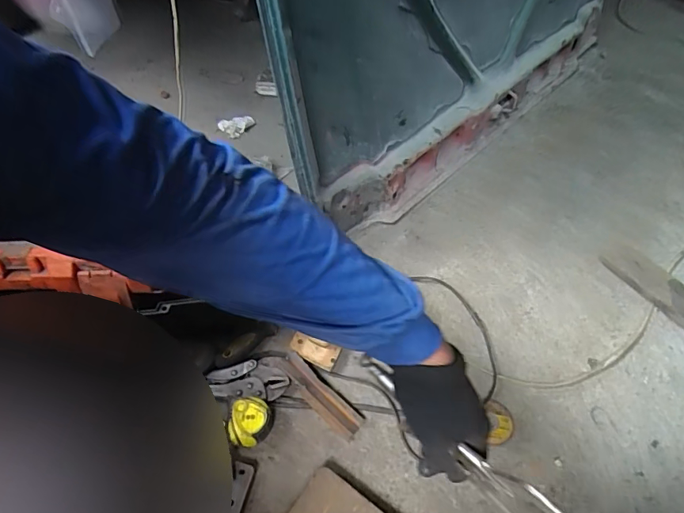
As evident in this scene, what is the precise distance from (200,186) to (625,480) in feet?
2.341

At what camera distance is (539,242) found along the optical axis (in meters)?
0.945

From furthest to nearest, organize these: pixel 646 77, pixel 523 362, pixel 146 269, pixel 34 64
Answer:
pixel 646 77 > pixel 523 362 > pixel 146 269 > pixel 34 64

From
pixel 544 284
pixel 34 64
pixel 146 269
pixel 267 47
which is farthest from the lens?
pixel 544 284

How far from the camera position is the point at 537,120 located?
1.210 meters

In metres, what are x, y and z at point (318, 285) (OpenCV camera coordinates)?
(-0.019, 0.024, 0.374)

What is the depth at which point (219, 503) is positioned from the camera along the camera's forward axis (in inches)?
24.11

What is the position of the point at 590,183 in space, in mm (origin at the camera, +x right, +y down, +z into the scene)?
(583, -172, 1076)

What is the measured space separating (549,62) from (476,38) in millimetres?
370

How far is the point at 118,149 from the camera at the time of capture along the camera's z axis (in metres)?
0.283

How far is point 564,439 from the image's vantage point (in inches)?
27.35

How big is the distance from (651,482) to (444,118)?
2.442ft

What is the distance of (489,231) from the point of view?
96.0 cm

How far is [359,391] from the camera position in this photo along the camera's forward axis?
28.76 inches

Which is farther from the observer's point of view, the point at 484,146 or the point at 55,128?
the point at 484,146

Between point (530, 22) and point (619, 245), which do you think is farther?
point (530, 22)

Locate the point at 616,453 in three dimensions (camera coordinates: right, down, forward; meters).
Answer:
(0.409, 0.293, 0.683)

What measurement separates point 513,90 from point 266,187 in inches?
37.01

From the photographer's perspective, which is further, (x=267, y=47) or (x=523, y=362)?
(x=523, y=362)

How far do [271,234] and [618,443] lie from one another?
2.145ft

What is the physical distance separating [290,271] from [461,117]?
0.779 meters

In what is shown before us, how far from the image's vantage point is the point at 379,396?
727 millimetres

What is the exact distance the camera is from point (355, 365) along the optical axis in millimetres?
770
